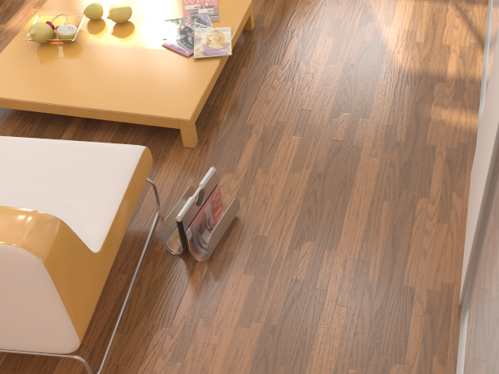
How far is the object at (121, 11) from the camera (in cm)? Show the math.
Opposite edges: (108, 13), (132, 13)
True size ≈ 11.3 cm
Apparent size = 132 - 108 = 24 px
Focal length ≈ 710 px
Depth = focal length · true size / apparent size = 710 · 11.3 / 24 = 334.3 cm
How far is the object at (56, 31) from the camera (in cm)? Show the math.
Opposite edges: (30, 27), (81, 27)
True size ≈ 23.5 cm
Apparent size = 81 - 30 = 51 px
Depth = focal length · true size / apparent size = 710 · 23.5 / 51 = 327.2 cm
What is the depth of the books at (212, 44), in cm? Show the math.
Opposite edges: (193, 42), (231, 42)
True size ≈ 17.1 cm
Apparent size = 231 - 193 = 38 px
Depth = focal length · true size / apparent size = 710 · 17.1 / 38 = 319.5 cm
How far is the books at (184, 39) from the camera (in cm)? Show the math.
Opposite edges: (198, 17), (174, 51)
True size ≈ 19.6 cm
Apparent size = √((198 - 174)² + (51 - 17)²) = 42 px
Depth = focal length · true size / apparent size = 710 · 19.6 / 42 = 331.3 cm
